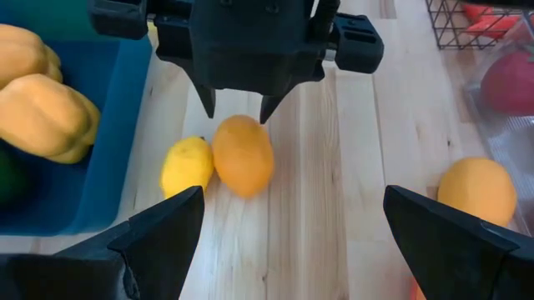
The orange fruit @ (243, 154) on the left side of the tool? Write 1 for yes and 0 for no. 1
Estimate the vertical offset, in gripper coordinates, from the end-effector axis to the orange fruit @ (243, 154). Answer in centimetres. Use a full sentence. The up/down move of the end effector in its own frame that lines it up with the orange fruit @ (243, 154) is 2.7 centimetres down.
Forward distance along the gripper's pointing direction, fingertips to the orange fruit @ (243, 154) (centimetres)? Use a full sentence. The approach depth from the fingertips to the orange fruit @ (243, 154) is about 12.5 centimetres.
